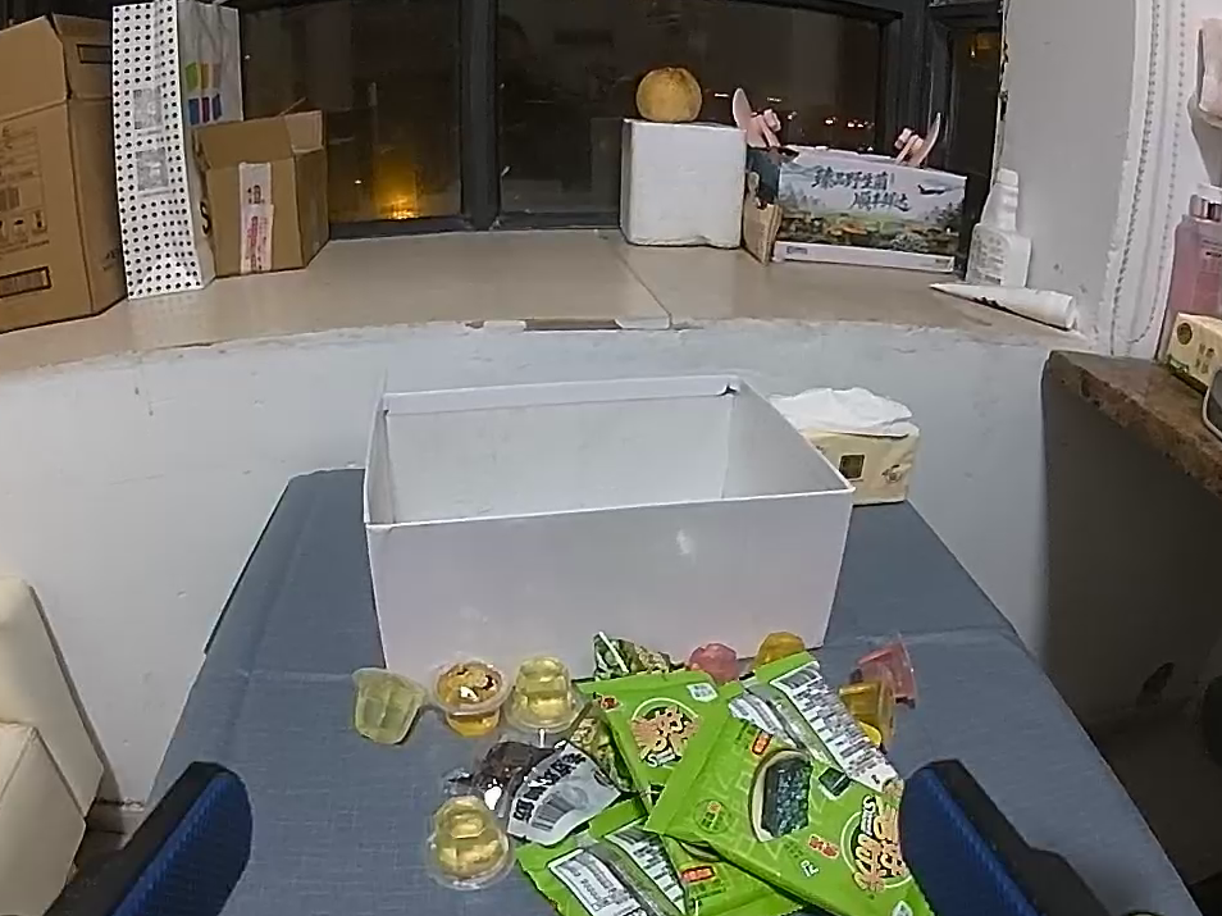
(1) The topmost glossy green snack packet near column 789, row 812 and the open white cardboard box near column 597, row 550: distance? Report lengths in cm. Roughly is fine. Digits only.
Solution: 18
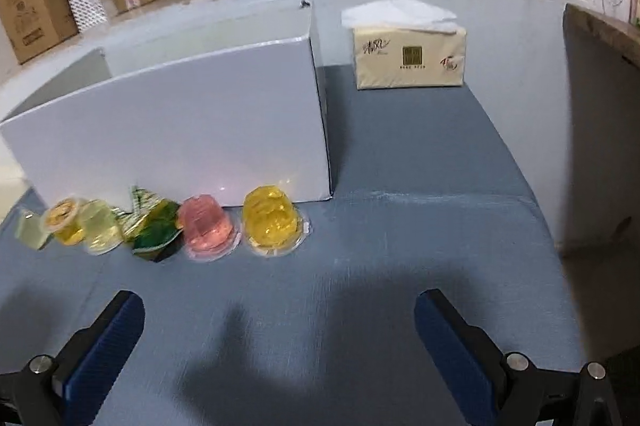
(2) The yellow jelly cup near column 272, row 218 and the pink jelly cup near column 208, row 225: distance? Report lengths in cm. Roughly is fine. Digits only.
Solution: 4
